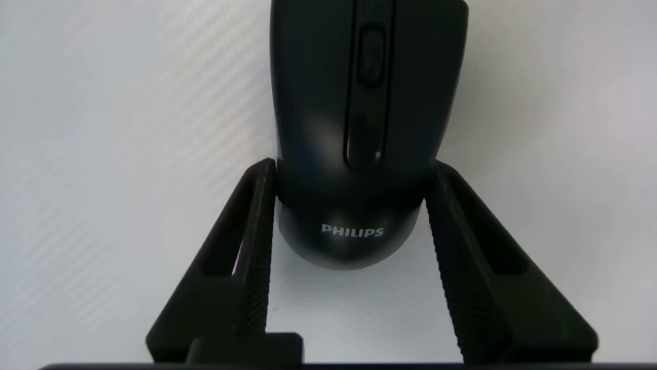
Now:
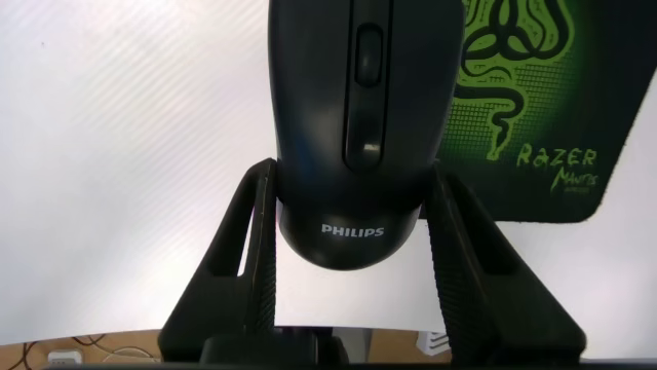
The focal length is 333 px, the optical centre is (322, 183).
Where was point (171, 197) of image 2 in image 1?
hidden
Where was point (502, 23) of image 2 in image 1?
out of view
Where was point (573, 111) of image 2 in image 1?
out of view
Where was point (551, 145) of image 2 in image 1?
out of view
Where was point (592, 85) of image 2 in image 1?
out of view
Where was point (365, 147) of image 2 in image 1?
moved
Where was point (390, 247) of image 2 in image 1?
on the gripper
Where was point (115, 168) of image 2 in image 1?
hidden
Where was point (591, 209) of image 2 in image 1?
out of view
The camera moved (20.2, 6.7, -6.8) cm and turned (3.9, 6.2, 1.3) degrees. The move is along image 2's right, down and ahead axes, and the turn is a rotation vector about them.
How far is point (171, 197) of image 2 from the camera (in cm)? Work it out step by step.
In image 1: hidden, so can't triangulate
Depth by eye ≈ 24.5 cm
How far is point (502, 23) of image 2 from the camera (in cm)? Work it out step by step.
In image 1: out of view, so can't triangulate
Depth by eye ≈ 23.0 cm
